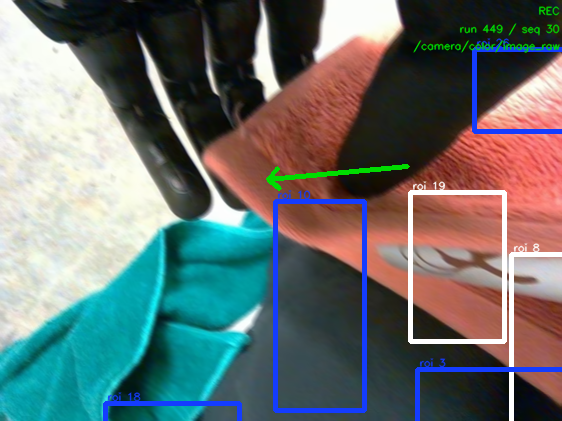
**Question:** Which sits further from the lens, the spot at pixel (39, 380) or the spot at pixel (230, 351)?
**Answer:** The spot at pixel (39, 380)

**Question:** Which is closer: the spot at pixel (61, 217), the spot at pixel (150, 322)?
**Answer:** The spot at pixel (150, 322)

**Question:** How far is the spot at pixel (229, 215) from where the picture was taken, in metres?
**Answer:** 0.516 m

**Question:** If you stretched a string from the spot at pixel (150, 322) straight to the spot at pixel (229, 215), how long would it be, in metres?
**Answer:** 0.240 m

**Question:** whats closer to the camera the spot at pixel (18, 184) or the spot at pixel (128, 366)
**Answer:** The spot at pixel (128, 366)

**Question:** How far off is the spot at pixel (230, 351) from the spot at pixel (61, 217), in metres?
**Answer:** 0.423 m

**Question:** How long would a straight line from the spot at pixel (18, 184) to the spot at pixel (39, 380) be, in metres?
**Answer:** 0.315 m

